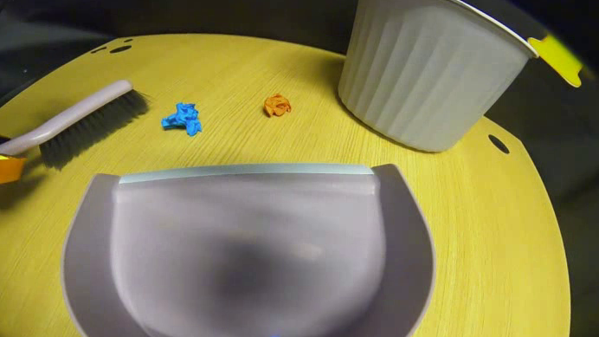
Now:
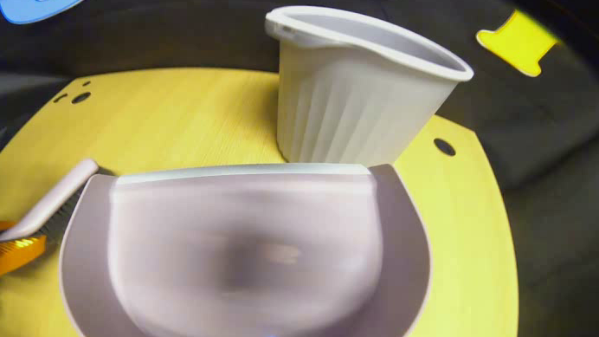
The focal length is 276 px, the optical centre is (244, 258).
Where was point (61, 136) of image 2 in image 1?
[92, 74]
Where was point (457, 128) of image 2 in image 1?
[505, 132]
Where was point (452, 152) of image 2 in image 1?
[506, 151]
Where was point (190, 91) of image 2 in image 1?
[241, 50]
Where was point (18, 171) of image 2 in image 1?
[28, 106]
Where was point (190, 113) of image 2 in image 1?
[241, 65]
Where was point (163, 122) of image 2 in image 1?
[209, 68]
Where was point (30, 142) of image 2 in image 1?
[57, 80]
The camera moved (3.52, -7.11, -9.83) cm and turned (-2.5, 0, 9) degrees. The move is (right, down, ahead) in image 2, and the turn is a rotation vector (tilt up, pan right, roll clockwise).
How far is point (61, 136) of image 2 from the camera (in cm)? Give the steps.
In image 1: (92, 74)
Lens distortion: too large to triangulate
Estimated depth ≈ 43.6 cm
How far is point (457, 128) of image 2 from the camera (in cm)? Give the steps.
In image 1: (505, 132)
Lens distortion: too large to triangulate
Estimated depth ≈ 43.1 cm
